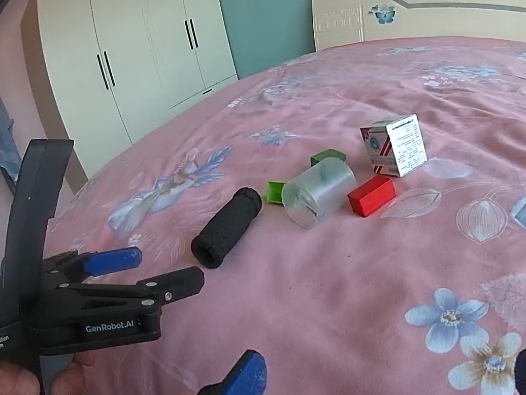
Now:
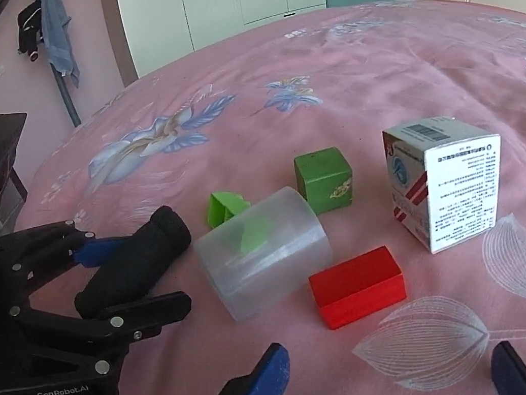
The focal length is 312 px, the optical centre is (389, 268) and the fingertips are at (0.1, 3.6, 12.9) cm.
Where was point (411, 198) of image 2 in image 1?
[383, 153]
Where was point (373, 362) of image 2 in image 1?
[392, 216]
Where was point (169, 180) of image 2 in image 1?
[213, 197]
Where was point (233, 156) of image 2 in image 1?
[256, 175]
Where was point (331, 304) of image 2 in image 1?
[363, 198]
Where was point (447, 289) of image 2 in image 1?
[414, 186]
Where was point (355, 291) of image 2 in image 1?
[373, 190]
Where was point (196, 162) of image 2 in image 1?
[227, 185]
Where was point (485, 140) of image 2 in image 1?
[409, 118]
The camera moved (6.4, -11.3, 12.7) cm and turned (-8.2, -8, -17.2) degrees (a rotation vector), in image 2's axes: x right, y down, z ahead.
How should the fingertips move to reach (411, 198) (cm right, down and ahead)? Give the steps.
In image 1: (383, 153)
Lens distortion: too large to triangulate
Depth by eye ≈ 15.2 cm
Right of the camera = (x - centre x) × depth / focal length = (411 - 389) × 15.2 / 312 = 1.1 cm
Down from the camera = (y - centre y) × depth / focal length = (198 - 268) × 15.2 / 312 = -3.4 cm
From the fingertips = (right, down, depth) - fingertips = (1.1, -3.4, 15.2) - (0.1, 3.6, 12.9) = (1.0, -7.0, 2.3) cm
Would closing now pinch that exact spot? no
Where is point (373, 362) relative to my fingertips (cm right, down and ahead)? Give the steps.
In image 1: (392, 216)
Lens distortion: small
With the camera's turn undone = (392, 216) rotated by (8.2, 8, 17.2) degrees = (459, 178)
Parallax in y = 178 - 362 = -184 px
Pixels from centre = 178 - 268 = -90 px
Depth = (focal length × move down - pixels from centre × move ahead) / parallax = (312 × (-11.3) - (-90) × 12.7) / (-184) = (-3525.6 - (-1143)) / (-184) = -2382.6 / (-184) = 12.9 cm
Right of the camera = (x - centre x) × depth / focal length = (373 - 389) × 12.9 / 312 = -0.7 cm
Down from the camera = (y - centre y) × depth / focal length = (362 - 268) × 12.9 / 312 = 3.9 cm
From the fingertips = (right, down, depth) - fingertips = (-0.7, 3.9, 12.9) - (0.1, 3.6, 12.9) = (-0.8, 0.3, 0.0) cm
Would closing now pinch that exact spot? yes
